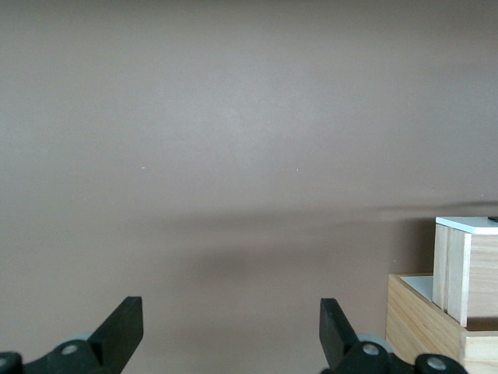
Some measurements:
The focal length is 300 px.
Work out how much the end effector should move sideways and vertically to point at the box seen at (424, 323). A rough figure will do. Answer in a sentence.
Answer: Jog 275 millimetres to the right and 167 millimetres down.
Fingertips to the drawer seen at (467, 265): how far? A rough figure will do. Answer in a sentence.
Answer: It measures 371 millimetres.
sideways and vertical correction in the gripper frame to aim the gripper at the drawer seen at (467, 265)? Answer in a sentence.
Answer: In the tool frame, pointing the fingers straight at the drawer seen at (467, 265) calls for a shift of 292 millimetres to the right and 55 millimetres down.
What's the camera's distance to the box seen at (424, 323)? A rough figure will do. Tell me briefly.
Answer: 458 millimetres.
